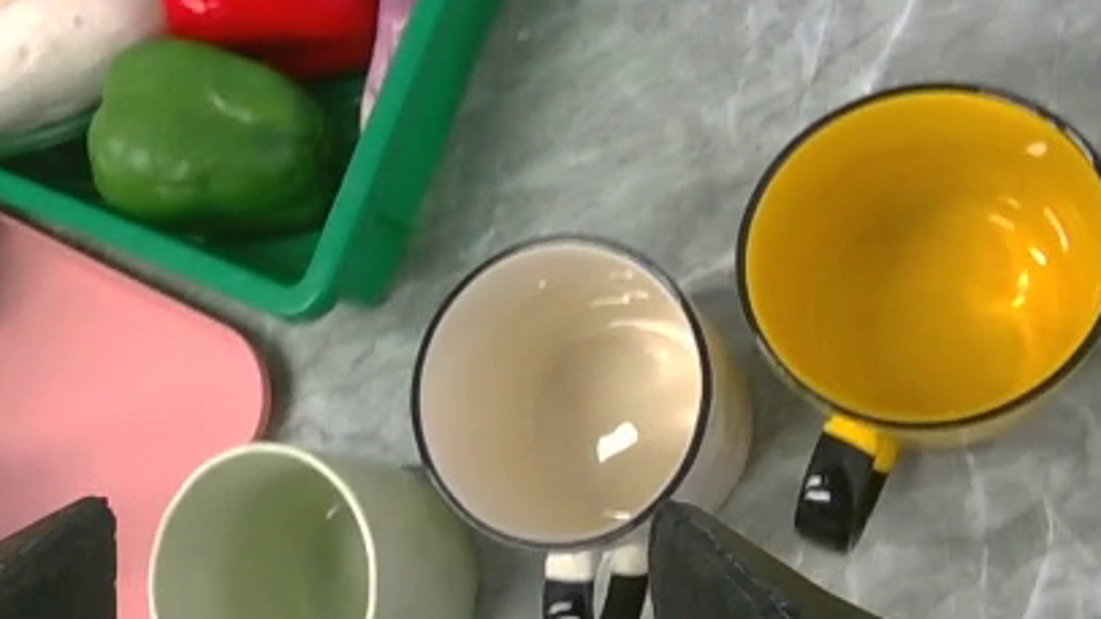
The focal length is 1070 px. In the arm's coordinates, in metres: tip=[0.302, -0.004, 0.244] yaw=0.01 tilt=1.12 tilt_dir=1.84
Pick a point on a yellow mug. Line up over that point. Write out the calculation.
Yellow mug: pixel (931, 248)
Spot straight below the gripper: (739, 560)
Error right in the picture ≈ 0.066 m
Error up in the picture ≈ 0.095 m
Picture right, in the arm's axes = (cos(yaw), sin(yaw)) = (cos(0.01), sin(0.01)) = (1.000, 0.010)
Picture up, in the arm's axes = (-sin(yaw), cos(yaw)) = (-0.010, 1.000)
Move = error right * picture right + error up * picture up = 0.066 * (1.000, 0.010) + 0.095 * (-0.010, 1.000) = (0.065, 0.096) m
New position = tip + move = (0.302, -0.004) + (0.065, 0.096) = (0.367, 0.092) m
Distance to move = sqrt(0.065^2 + 0.096^2) = 0.116 m
Already lined up (within 0.02 m)? 0.116 >= 0.02, so no
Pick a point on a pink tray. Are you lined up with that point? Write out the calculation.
Pink tray: pixel (88, 384)
Spot straight below the gripper: (739, 560)
Error right in the picture ≈ -0.288 m
Error up in the picture ≈ 0.083 m
Picture right, in the arm's axes = (cos(yaw), sin(yaw)) = (cos(0.01), sin(0.01)) = (1.000, 0.010)
Picture up, in the arm's axes = (-sin(yaw), cos(yaw)) = (-0.010, 1.000)
Move = error right * picture right + error up * picture up = -0.288 * (1.000, 0.010) + 0.083 * (-0.010, 1.000) = (-0.289, 0.080) m
New position = tip + move = (0.302, -0.004) + (-0.289, 0.080) = (0.013, 0.076) m
Distance to move = sqrt((-0.289)^2 + 0.080^2) = 0.300 m
Lined up (within 0.02 m)? 0.300 >= 0.02, so no
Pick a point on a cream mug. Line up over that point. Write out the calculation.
Cream mug: pixel (576, 397)
Spot straight below the gripper: (739, 560)
Error right in the picture ≈ -0.052 m
Error up in the picture ≈ 0.058 m
Picture right, in the arm's axes = (cos(yaw), sin(yaw)) = (cos(0.01), sin(0.01)) = (1.000, 0.010)
Picture up, in the arm's axes = (-sin(yaw), cos(yaw)) = (-0.010, 1.000)
Move = error right * picture right + error up * picture up = -0.052 * (1.000, 0.010) + 0.058 * (-0.010, 1.000) = (-0.053, 0.057) m
New position = tip + move = (0.302, -0.004) + (-0.053, 0.057) = (0.249, 0.053) m
Distance to move = sqrt((-0.053)^2 + 0.057^2) = 0.078 m
Already lined up (within 0.02 m)? 0.078 >= 0.02, so no
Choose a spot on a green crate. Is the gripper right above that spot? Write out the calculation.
Green crate: pixel (348, 261)
Spot straight below the gripper: (739, 560)
Error right in the picture ≈ -0.117 m
Error up in the picture ≈ 0.103 m
Picture right, in the arm's axes = (cos(yaw), sin(yaw)) = (cos(0.01), sin(0.01)) = (1.000, 0.010)
Picture up, in the arm's axes = (-sin(yaw), cos(yaw)) = (-0.010, 1.000)
Move = error right * picture right + error up * picture up = -0.117 * (1.000, 0.010) + 0.103 * (-0.010, 1.000) = (-0.118, 0.102) m
New position = tip + move = (0.302, -0.004) + (-0.118, 0.102) = (0.184, 0.098) m
Distance to move = sqrt((-0.118)^2 + 0.102^2) = 0.156 m
Lined up (within 0.02 m)? 0.156 >= 0.02, so no
